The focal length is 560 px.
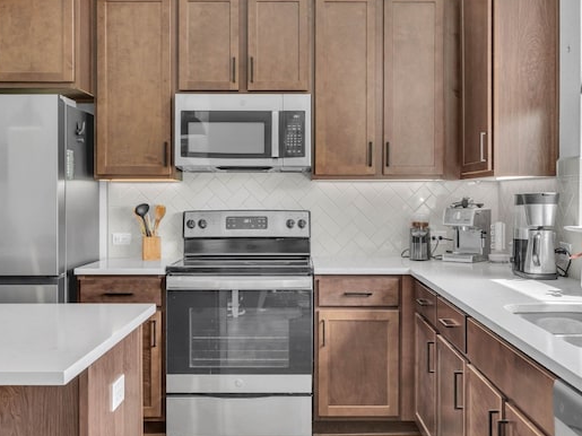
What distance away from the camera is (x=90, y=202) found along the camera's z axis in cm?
334

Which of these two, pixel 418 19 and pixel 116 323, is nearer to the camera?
pixel 116 323

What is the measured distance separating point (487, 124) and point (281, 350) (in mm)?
1543

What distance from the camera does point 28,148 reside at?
289cm

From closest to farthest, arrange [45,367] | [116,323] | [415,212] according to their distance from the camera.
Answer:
1. [45,367]
2. [116,323]
3. [415,212]

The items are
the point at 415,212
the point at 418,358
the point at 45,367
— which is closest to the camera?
the point at 45,367

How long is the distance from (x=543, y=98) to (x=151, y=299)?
2.22 m

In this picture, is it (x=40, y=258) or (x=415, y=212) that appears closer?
(x=40, y=258)

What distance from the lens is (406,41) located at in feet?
10.4

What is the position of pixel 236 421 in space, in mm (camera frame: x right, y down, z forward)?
(-278, 1048, 2904)

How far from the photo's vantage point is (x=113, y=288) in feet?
9.86

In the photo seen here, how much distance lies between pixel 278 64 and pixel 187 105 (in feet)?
1.85

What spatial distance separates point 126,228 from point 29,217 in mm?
748

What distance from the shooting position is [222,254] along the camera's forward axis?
343 centimetres

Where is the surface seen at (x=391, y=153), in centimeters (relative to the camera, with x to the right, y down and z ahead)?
(57, -37, 318)

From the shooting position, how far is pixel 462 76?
3072 mm

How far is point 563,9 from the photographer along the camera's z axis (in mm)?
2630

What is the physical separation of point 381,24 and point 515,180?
3.83 ft

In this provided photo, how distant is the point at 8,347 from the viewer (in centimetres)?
134

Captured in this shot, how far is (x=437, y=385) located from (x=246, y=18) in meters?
2.19

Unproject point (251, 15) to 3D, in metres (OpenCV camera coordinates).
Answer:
(-0.22, -1.14, 3.16)

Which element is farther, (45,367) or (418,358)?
(418,358)

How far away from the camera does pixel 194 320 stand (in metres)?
2.94
